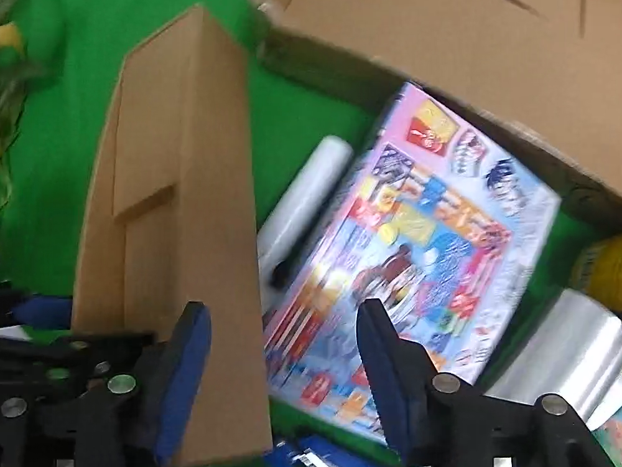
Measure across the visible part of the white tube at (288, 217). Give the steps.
True span ~ 2.6 cm
Opposite edges: (272, 209), (308, 228)
Apparent span = sqrt((308 - 272)**2 + (228 - 209)**2) = 41 px
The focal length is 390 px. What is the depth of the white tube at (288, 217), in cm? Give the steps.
Distance from the camera = focal length * true span / apparent span = 390 * 2.6 / 41 = 24.7 cm
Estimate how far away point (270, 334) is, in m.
0.19
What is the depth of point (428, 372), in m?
0.08
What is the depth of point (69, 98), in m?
0.33
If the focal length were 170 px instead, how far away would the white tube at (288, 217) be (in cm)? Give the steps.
Distance from the camera = focal length * true span / apparent span = 170 * 2.6 / 41 = 10.8 cm
